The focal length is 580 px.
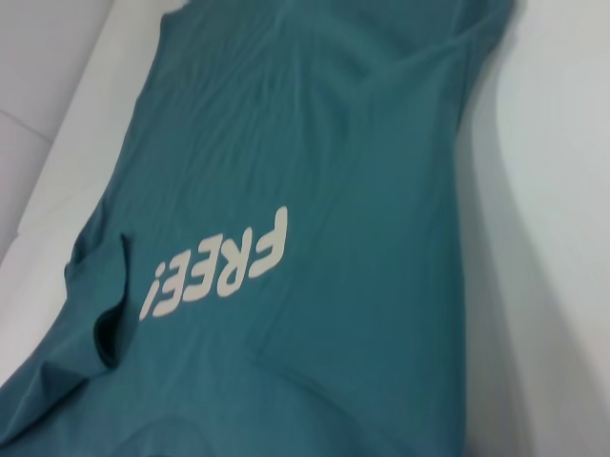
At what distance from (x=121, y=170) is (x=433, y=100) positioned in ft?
1.524

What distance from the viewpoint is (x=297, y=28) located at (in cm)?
51.5

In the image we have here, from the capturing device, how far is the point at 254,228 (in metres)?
0.413

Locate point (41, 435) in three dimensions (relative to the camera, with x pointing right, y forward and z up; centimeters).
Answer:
(-23.8, 51.6, -18.1)

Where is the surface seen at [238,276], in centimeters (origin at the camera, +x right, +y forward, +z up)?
(-5.0, 39.9, -3.1)

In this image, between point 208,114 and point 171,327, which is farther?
point 208,114

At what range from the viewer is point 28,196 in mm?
1033

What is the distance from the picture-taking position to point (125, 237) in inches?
22.95

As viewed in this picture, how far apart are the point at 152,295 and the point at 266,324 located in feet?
0.553

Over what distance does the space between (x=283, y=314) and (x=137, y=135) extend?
447 mm

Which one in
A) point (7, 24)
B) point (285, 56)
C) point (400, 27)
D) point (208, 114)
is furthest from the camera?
point (7, 24)

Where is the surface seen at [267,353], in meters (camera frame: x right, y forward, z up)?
(-0.025, 0.339, -0.072)

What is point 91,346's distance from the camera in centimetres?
49.1

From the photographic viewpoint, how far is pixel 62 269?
700 mm

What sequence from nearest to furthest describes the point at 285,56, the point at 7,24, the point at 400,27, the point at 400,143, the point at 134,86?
the point at 400,143, the point at 400,27, the point at 285,56, the point at 134,86, the point at 7,24

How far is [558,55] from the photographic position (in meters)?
0.290

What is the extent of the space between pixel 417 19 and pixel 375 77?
47mm

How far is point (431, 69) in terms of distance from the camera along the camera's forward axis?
34.7cm

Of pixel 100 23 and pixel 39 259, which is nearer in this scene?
pixel 39 259

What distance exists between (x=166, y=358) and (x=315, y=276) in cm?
14.7

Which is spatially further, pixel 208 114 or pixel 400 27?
pixel 208 114

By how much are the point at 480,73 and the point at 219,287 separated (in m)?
0.222

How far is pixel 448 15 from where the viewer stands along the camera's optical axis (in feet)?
1.186
